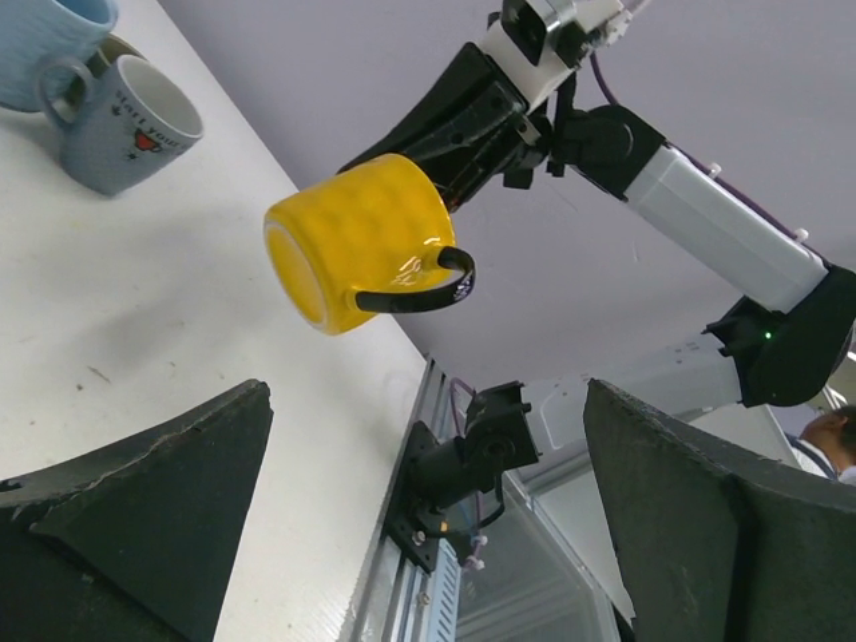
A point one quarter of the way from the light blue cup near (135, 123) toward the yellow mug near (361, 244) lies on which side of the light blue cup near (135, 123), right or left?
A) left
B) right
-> B)
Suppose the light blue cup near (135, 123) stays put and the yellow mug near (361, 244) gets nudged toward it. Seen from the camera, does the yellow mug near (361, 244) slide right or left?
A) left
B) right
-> A)
